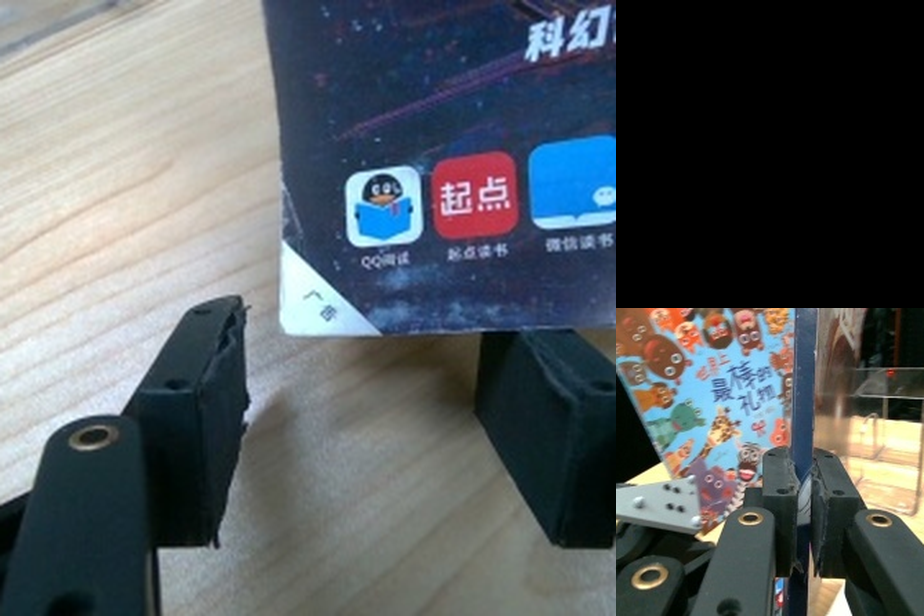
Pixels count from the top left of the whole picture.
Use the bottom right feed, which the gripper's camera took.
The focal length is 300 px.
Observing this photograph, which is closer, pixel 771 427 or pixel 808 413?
pixel 808 413

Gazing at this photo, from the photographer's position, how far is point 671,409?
0.319m

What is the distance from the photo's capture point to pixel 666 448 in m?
0.318

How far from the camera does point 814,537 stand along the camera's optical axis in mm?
82

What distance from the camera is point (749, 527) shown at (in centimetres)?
6.5

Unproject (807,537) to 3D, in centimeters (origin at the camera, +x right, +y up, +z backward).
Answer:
(1.1, -2.2, -8.6)

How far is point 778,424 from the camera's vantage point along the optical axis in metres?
0.429

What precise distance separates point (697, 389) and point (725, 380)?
4.1cm

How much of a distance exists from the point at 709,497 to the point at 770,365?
0.641 feet

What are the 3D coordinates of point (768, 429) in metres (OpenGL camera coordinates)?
(-0.002, 0.044, -0.416)

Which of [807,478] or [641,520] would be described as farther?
[641,520]

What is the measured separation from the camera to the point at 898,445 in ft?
1.529

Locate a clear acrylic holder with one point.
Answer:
(895,435)

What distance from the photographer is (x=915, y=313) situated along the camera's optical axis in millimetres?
1696

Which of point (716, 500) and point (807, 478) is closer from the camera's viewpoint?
point (807, 478)

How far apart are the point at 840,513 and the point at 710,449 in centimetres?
29.6

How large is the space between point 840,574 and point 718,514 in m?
0.305

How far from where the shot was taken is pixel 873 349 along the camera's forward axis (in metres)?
1.885

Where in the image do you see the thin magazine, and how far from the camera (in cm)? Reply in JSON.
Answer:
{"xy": [803, 401], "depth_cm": 8.1}
